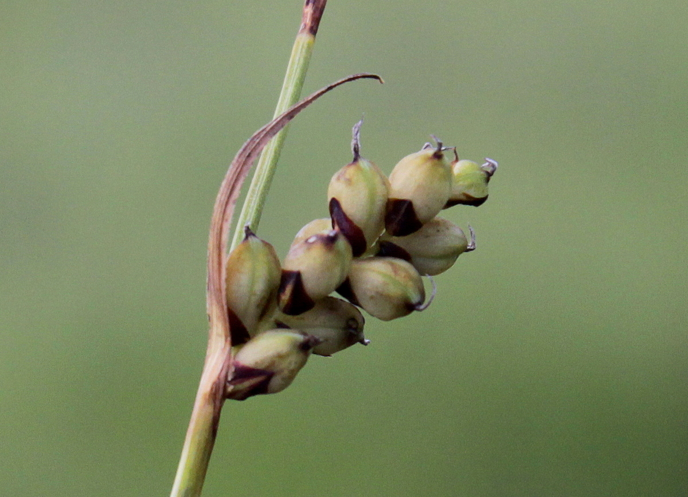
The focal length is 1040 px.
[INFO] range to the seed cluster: 38 mm
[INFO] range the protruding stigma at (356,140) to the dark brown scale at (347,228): 4 mm
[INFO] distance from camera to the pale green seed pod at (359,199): 39 mm
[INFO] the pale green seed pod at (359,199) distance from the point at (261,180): 4 mm
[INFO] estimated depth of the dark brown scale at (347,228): 39 mm
